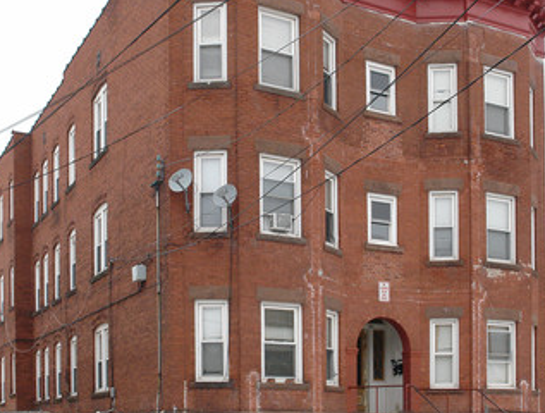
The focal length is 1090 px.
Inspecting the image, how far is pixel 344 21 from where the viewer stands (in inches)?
1017

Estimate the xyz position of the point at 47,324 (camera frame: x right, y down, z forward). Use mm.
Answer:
(-7063, 3686, 34465)

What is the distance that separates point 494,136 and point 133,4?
30.7 ft

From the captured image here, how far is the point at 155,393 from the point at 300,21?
334 inches

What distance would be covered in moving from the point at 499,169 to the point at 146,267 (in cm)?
935

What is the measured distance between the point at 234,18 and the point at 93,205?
8.06m

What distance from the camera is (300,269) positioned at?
23.1 metres

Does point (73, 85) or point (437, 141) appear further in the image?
point (73, 85)

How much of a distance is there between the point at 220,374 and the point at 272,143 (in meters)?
4.88

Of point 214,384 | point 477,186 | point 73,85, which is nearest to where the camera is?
point 214,384

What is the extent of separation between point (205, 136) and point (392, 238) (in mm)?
5964

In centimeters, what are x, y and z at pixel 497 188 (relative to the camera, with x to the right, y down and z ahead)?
(556, -45, 2702)

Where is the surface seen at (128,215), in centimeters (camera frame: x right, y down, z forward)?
(-332, 21, 2518)

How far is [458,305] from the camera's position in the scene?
26.2 m

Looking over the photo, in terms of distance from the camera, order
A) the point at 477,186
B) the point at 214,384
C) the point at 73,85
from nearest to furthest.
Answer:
the point at 214,384 → the point at 477,186 → the point at 73,85

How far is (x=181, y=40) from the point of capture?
2302cm

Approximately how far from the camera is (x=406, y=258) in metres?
26.3

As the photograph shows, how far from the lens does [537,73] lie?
28.9 metres

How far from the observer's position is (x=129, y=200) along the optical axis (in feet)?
82.8

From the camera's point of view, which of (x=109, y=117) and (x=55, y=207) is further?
(x=55, y=207)

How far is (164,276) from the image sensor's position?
22.7 metres

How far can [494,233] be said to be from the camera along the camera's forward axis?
2712cm

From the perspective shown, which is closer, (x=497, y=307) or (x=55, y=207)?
(x=497, y=307)
